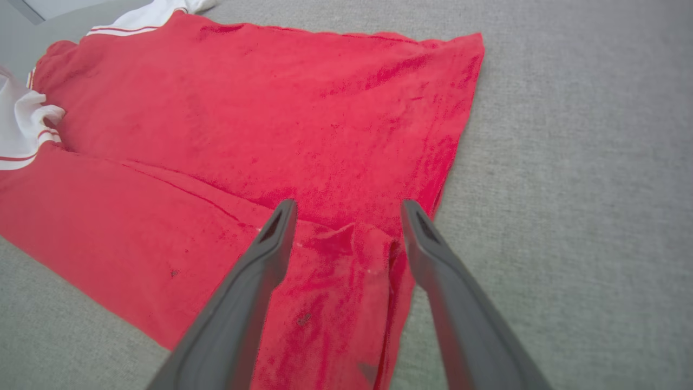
* **greater camera distance (the surface at x=67, y=104, the surface at x=71, y=19):** The surface at x=71, y=19.
* **distance the surface at x=298, y=281 to the surface at x=414, y=121:** 0.112 m.
* **which nearer the surface at x=563, y=62 or the surface at x=131, y=100:** The surface at x=563, y=62.
* **distance from camera to the surface at x=298, y=281:** 0.129 m.
* **sensor-to-surface at x=414, y=121 distance:** 0.159 m.
* **the surface at x=153, y=216 distance to camera:** 0.161 m.
